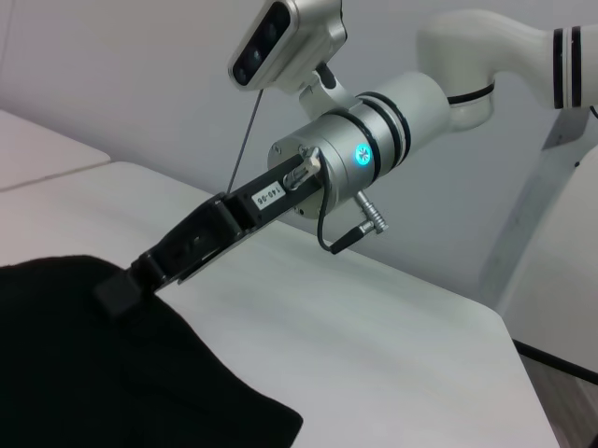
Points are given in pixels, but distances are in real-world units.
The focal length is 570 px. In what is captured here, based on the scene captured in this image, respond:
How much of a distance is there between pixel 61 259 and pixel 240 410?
0.718 feet

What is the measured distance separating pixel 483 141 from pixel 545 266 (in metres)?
1.58

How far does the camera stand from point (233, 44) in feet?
2.62

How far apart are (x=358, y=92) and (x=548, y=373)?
6.370 ft

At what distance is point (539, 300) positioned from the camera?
2230mm

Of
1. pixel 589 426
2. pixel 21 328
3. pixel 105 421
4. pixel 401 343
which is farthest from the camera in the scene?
pixel 589 426

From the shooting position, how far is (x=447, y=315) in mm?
705

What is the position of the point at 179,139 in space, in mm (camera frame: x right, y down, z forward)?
(-167, -131, 845)

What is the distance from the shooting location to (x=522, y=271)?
2176mm

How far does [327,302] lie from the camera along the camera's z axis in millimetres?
613

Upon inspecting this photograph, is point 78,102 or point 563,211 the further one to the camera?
point 563,211

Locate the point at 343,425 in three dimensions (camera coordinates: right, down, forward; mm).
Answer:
(37, 144, 417)

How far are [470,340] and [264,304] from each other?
256 millimetres

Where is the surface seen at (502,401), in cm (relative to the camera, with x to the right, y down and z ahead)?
(19.6, 16.4, 53.8)

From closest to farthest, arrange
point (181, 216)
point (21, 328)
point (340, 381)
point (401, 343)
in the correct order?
1. point (21, 328)
2. point (340, 381)
3. point (401, 343)
4. point (181, 216)

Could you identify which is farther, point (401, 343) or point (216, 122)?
point (216, 122)

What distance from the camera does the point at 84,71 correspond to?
83.1 centimetres

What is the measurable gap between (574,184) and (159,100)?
174.7 centimetres

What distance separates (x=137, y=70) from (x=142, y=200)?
226mm

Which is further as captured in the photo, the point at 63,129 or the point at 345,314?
the point at 63,129

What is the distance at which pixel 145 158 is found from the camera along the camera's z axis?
858mm

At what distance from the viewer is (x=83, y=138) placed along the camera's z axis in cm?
85.8

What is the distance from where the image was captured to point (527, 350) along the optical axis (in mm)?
2334
